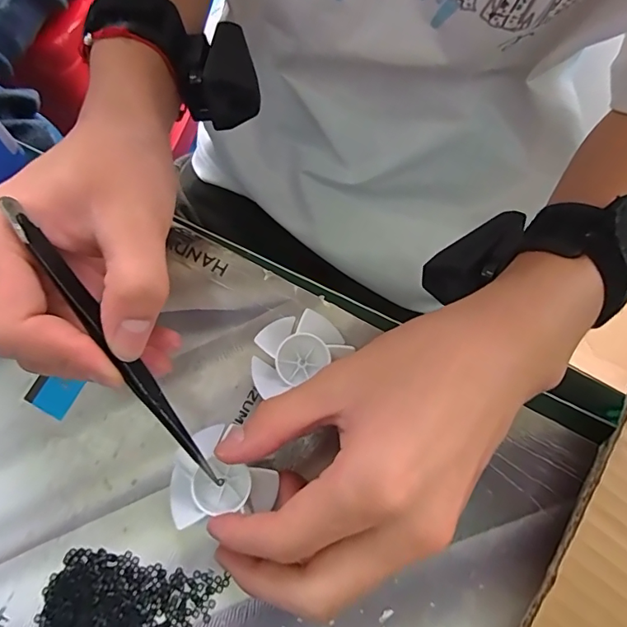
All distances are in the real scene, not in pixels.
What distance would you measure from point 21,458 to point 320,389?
0.141 meters

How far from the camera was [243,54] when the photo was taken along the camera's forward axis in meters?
0.262

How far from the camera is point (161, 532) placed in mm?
213

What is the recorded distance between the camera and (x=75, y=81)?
0.641m

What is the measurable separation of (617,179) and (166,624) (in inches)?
12.15

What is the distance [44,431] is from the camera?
0.718 feet

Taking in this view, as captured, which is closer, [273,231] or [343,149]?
[343,149]

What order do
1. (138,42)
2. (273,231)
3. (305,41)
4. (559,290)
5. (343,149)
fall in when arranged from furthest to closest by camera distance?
(273,231), (343,149), (305,41), (138,42), (559,290)

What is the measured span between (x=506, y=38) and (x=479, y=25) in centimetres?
1.8

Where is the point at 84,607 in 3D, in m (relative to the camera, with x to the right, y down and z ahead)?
(-0.095, 0.121, 0.203)

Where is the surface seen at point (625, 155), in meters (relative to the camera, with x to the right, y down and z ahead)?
(0.173, -0.088, 0.262)

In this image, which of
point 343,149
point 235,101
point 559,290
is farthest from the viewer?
point 343,149

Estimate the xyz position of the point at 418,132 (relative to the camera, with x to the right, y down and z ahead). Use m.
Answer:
(0.077, -0.135, 0.345)

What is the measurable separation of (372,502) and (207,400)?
0.100 meters

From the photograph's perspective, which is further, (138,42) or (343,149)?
(343,149)

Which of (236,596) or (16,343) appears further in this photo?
(236,596)

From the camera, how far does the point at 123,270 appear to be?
0.537 ft

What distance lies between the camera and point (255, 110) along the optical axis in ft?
0.828

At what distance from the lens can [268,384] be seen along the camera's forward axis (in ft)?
0.723

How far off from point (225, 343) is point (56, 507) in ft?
0.334

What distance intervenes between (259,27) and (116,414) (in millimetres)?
254

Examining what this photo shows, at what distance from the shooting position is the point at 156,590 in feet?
0.680

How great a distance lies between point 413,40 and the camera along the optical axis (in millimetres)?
267
